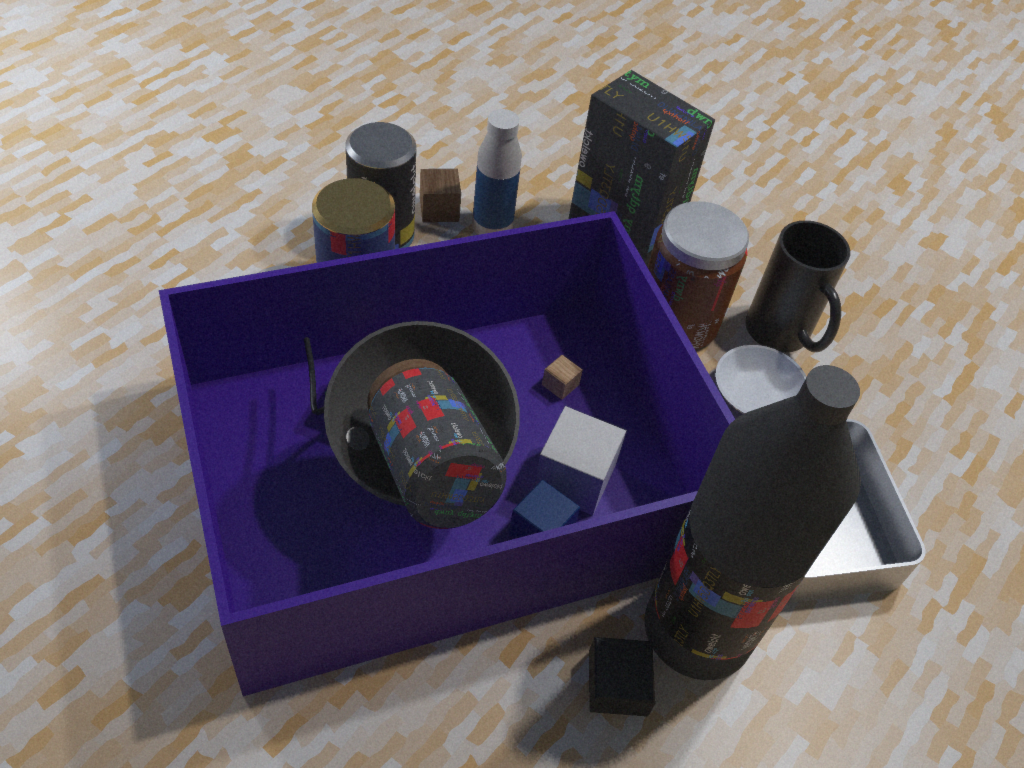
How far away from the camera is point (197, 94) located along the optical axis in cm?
115.3

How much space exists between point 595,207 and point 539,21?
0.41 m

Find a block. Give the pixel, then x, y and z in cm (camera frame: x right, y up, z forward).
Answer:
(440,195), at (-7.3, 19.3, 103.1)

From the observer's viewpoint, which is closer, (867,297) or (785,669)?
(785,669)

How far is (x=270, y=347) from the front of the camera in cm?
89.4

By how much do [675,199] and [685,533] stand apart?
16.01 inches

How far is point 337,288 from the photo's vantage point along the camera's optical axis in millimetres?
864

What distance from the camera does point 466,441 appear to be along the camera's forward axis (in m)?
0.68

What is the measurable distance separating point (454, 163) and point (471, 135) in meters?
0.05

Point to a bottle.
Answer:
[756,527]

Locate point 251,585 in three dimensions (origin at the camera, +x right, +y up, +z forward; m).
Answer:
(-0.202, -0.157, 0.784)

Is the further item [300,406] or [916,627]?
[300,406]

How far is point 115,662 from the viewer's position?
740 millimetres

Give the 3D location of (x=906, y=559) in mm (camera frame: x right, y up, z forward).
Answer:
(327, -146, 838)

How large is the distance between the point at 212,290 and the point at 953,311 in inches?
29.08

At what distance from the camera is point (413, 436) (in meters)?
0.70

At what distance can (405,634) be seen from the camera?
29.29 inches

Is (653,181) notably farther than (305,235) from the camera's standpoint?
No

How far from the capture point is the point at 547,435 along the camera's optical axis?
2.950 ft
